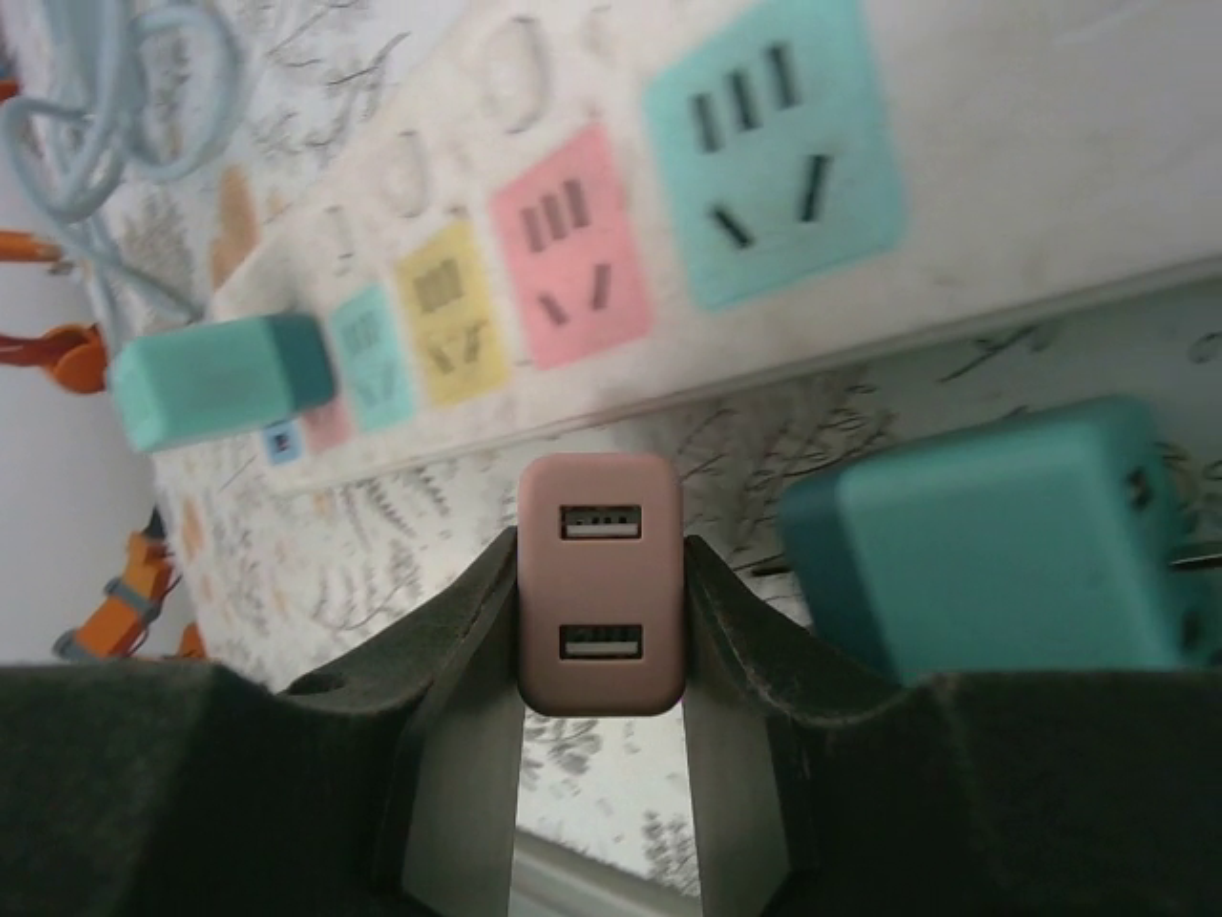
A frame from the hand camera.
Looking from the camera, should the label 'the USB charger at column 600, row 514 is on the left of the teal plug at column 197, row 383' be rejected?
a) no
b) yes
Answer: b)
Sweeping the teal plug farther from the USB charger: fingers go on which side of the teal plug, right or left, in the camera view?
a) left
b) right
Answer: b)
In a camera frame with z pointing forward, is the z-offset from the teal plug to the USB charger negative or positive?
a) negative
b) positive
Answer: a)
